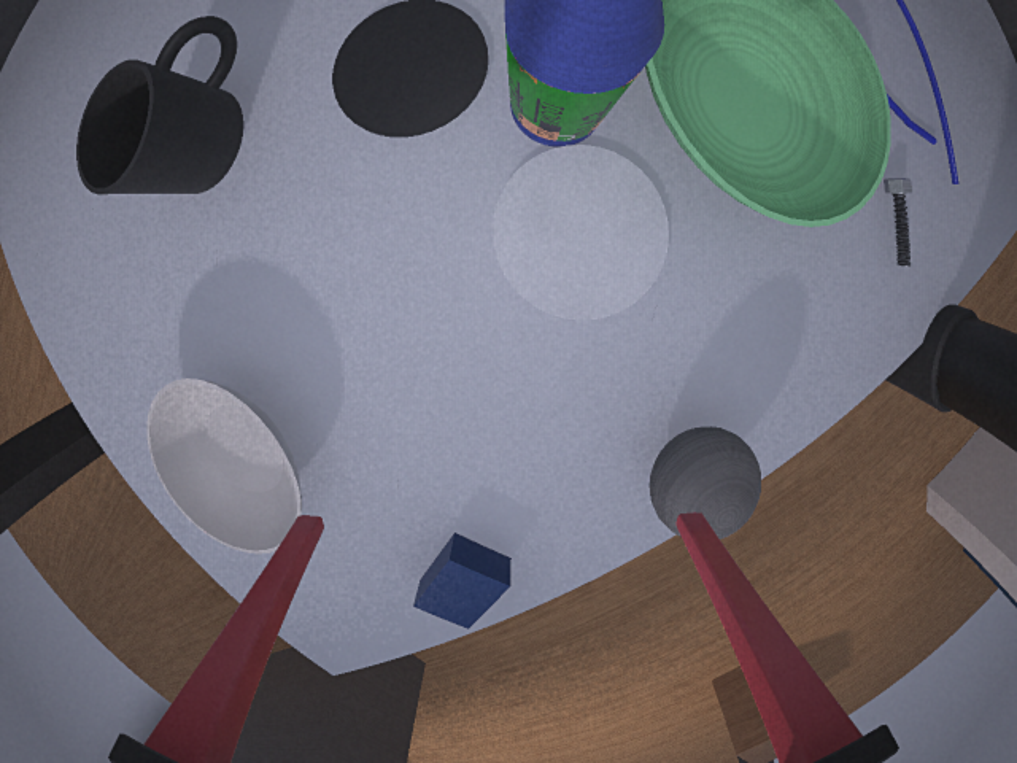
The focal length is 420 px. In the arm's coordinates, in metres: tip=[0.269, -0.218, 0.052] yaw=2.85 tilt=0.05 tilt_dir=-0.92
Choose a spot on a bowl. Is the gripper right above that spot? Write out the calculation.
Bowl: at (774, 104)
Going straight down, the gripper lands at: (510, 356)
Error right in the picture ≈ 0.151 m
Error up in the picture ≈ 0.158 m
Picture right, in the arm's axes = (cos(yaw), sin(yaw)) = (cos(2.85), sin(2.85)) = (-0.958, 0.287)
Picture up, in the arm's axes = (-sin(yaw), cos(yaw)) = (-0.287, -0.958)
Move = error right * picture right + error up * picture up = 0.151 * (-0.958, 0.287) + 0.158 * (-0.287, -0.958) = (-0.190, -0.108) m
New position = tip + move = (0.269, -0.218) + (-0.190, -0.108) = (0.079, -0.326) m
Length of the move = sqrt((-0.190)^2 + (-0.108)^2) = 0.219 m
Lined up (within 0.02 m)? 0.219 >= 0.02, so no
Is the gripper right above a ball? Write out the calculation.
Ball: at (706, 479)
Going straight down, the gripper lands at: (510, 356)
Error right in the picture ≈ 0.099 m
Error up in the picture ≈ -0.045 m
Picture right, in the arm's axes = (cos(yaw), sin(yaw)) = (cos(2.85), sin(2.85)) = (-0.958, 0.287)
Picture up, in the arm's axes = (-sin(yaw), cos(yaw)) = (-0.287, -0.958)
Move = error right * picture right + error up * picture up = 0.099 * (-0.958, 0.287) + (-0.045) * (-0.287, -0.958) = (-0.082, 0.072) m
New position = tip + move = (0.269, -0.218) + (-0.082, 0.072) = (0.187, -0.146) m
Length of the move = sqrt((-0.082)^2 + 0.072^2) = 0.109 m
Lined up (within 0.02 m)? 0.109 >= 0.02, so no
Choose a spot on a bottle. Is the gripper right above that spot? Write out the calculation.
Bottle: at (576, 61)
Going straight down, the gripper lands at: (510, 356)
Error right in the picture ≈ 0.018 m
Error up in the picture ≈ 0.116 m
Picture right, in the arm's axes = (cos(yaw), sin(yaw)) = (cos(2.85), sin(2.85)) = (-0.958, 0.287)
Picture up, in the arm's axes = (-sin(yaw), cos(yaw)) = (-0.287, -0.958)
Move = error right * picture right + error up * picture up = 0.018 * (-0.958, 0.287) + 0.116 * (-0.287, -0.958) = (-0.051, -0.106) m
New position = tip + move = (0.269, -0.218) + (-0.051, -0.106) = (0.218, -0.324) m
Length of the move = sqrt((-0.051)^2 + (-0.106)^2) = 0.118 m
Lined up (within 0.02 m)? 0.118 >= 0.02, so no
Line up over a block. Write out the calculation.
Block: at (463, 582)
Going straight down, the gripper lands at: (510, 356)
Error right in the picture ≈ -0.029 m
Error up in the picture ≈ -0.146 m
Picture right, in the arm's axes = (cos(yaw), sin(yaw)) = (cos(2.85), sin(2.85)) = (-0.958, 0.287)
Picture up, in the arm's axes = (-sin(yaw), cos(yaw)) = (-0.287, -0.958)
Move = error right * picture right + error up * picture up = -0.029 * (-0.958, 0.287) + (-0.146) * (-0.287, -0.958) = (0.070, 0.132) m
New position = tip + move = (0.269, -0.218) + (0.070, 0.132) = (0.339, -0.086) m
Length of the move = sqrt(0.070^2 + 0.132^2) = 0.149 m
Already lined up (within 0.02 m)? 0.149 >= 0.02, so no
